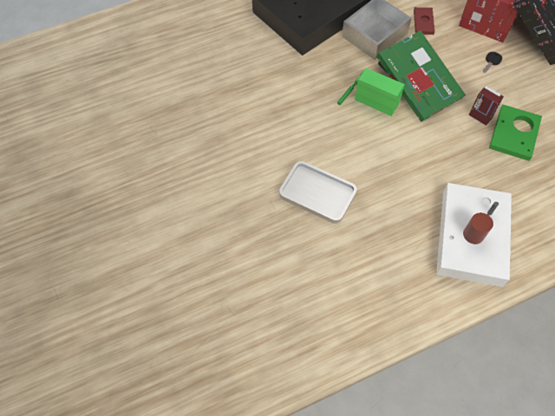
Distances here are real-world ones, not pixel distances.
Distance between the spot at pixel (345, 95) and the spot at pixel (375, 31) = 16 cm
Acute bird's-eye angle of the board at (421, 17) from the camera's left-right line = 87 degrees
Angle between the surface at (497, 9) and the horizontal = 90 degrees
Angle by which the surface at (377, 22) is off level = 0 degrees
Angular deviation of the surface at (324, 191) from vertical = 90 degrees
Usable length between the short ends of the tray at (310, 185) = 10 cm
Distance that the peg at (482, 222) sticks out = 4 cm
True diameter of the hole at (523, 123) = 3 cm
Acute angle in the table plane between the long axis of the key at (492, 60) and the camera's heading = 39 degrees
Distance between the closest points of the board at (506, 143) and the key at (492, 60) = 8 cm
